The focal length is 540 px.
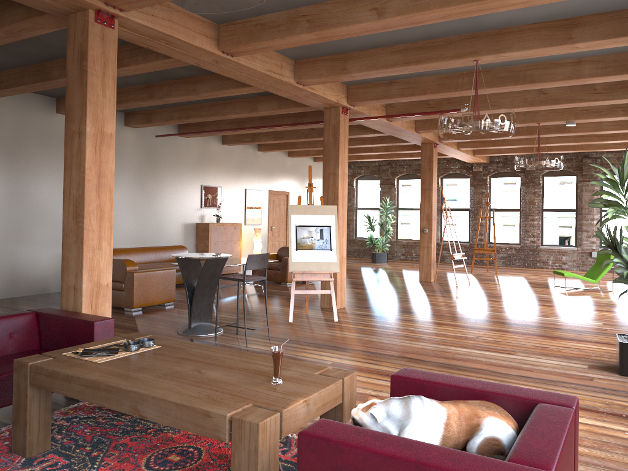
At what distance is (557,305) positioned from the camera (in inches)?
355

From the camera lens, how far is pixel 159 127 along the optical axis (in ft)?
37.8

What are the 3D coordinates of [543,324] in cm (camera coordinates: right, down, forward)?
(312, 154, 738)

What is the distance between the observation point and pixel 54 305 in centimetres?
819

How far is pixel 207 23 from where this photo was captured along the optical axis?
5.53 m

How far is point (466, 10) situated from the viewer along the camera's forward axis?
4485 mm

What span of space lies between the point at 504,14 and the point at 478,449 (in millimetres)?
4337

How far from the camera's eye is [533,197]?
610 inches

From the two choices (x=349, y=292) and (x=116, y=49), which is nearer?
(x=116, y=49)

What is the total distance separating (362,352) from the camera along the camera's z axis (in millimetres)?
5624

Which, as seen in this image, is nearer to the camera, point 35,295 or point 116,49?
point 116,49

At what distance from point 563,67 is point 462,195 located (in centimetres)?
1023

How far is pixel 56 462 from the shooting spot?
9.78ft

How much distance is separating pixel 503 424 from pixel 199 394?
1.37m

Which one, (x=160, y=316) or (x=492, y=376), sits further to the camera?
(x=160, y=316)

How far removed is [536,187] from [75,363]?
14.7 meters

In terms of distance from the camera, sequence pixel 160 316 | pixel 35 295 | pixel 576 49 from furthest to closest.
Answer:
pixel 35 295 > pixel 160 316 > pixel 576 49

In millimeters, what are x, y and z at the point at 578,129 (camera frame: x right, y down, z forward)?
(5141, -1567, 10554)

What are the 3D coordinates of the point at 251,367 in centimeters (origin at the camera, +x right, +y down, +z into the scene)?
(-35, 88, 303)

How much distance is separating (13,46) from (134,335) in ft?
15.2

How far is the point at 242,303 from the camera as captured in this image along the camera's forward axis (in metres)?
8.68

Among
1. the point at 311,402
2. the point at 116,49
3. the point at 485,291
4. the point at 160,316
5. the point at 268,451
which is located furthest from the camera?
the point at 485,291

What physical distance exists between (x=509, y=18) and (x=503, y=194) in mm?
11432
